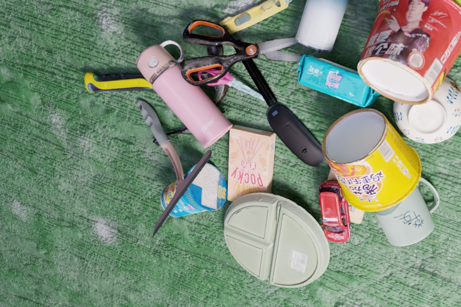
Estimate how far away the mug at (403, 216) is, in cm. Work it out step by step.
Edge pixels: (385, 235), (438, 195)
True size parallel to the image plane ~ 11.3 cm
Size in pixels = sqrt((438 - 385)**2 + (235 - 195)**2) = 66 px
Focal length ~ 440 px
Distance from the camera = focal length * true size / size in pixels = 440 * 11.3 / 66 = 75.3 cm
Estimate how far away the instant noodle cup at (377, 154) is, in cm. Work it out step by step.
Edge pixels: (347, 113), (394, 206)
True size parallel to the image plane ~ 16.3 cm
Size in pixels = sqrt((394 - 347)**2 + (206 - 113)**2) = 104 px
Distance from the camera = focal length * true size / size in pixels = 440 * 16.3 / 104 = 69.0 cm
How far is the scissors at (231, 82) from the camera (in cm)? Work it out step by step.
Edge pixels: (199, 78), (262, 96)
True size parallel to the image plane ~ 11.7 cm
Size in pixels = sqrt((262 - 199)**2 + (96 - 78)**2) = 66 px
Distance from the camera = focal length * true size / size in pixels = 440 * 11.7 / 66 = 78.0 cm
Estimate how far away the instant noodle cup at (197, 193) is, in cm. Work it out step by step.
Edge pixels: (163, 209), (223, 177)
True size parallel to the image plane ~ 13.7 cm
Size in pixels = sqrt((223 - 163)**2 + (209 - 177)**2) = 68 px
Distance from the camera = focal length * true size / size in pixels = 440 * 13.7 / 68 = 88.6 cm
